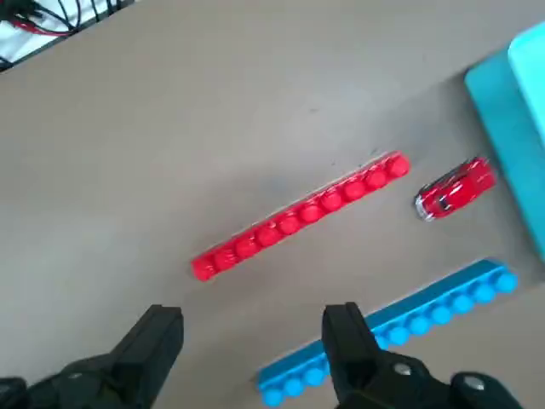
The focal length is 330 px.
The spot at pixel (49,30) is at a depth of 43.2 cm.
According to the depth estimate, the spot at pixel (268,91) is 44.3 cm from the camera.
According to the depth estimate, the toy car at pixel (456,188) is 42.6 cm from the camera.
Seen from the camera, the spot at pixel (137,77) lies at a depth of 43.7 cm.
